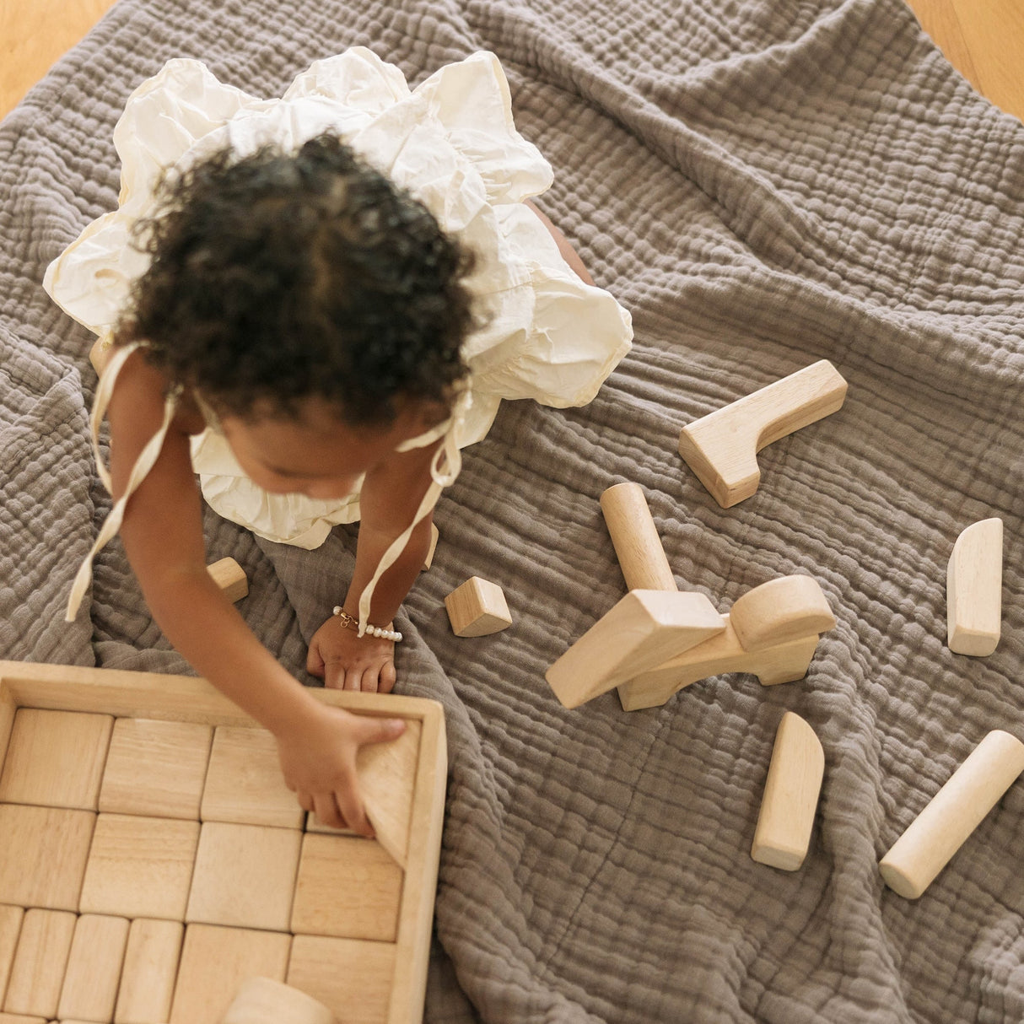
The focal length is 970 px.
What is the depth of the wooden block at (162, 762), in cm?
65.9
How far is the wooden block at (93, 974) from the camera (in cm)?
61.1
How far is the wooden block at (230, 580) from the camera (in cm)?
82.8
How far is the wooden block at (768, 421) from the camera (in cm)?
90.1
